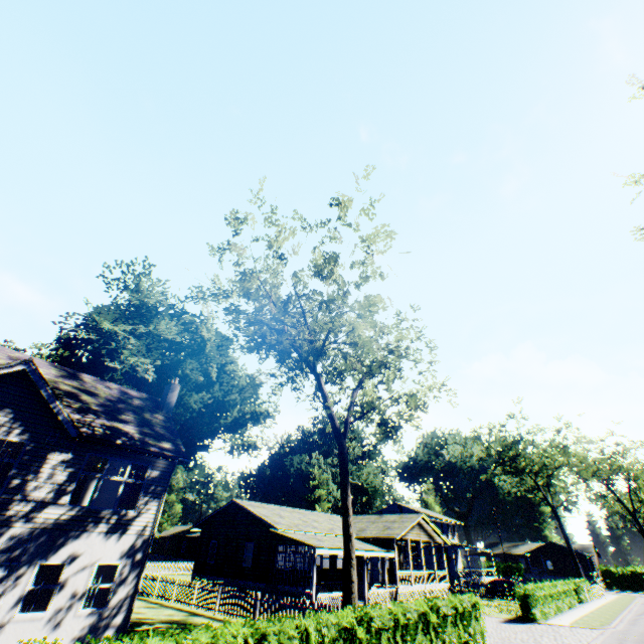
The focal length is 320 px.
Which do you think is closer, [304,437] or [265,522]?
[265,522]

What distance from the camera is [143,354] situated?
4350 cm

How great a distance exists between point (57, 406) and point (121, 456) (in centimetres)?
358

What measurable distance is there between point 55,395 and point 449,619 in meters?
18.6

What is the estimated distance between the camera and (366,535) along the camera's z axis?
29859 millimetres

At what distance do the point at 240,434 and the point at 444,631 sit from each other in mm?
51178

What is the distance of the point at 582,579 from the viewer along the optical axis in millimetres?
34844

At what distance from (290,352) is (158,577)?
18.8 meters

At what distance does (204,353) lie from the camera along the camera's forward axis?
165 feet

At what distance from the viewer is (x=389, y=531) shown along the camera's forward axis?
97.1 ft

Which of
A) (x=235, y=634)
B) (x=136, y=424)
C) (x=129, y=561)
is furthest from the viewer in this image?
(x=136, y=424)

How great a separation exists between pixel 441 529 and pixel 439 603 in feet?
151

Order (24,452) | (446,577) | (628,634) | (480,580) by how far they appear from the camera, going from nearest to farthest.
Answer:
(24,452) → (628,634) → (446,577) → (480,580)

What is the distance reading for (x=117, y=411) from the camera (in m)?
17.5

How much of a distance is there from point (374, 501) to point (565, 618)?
152 feet

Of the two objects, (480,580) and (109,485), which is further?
(480,580)

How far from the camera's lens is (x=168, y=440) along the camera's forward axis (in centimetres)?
1770

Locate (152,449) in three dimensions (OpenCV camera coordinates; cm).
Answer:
(-841, 631, 1597)

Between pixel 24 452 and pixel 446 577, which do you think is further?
pixel 446 577

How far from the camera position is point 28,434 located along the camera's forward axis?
12891 millimetres

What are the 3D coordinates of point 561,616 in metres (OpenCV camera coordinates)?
(17.31, 21.22, 23.22)

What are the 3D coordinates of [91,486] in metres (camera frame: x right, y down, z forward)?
(-15.54, 11.07, 21.67)

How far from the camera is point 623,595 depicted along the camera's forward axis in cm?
4184
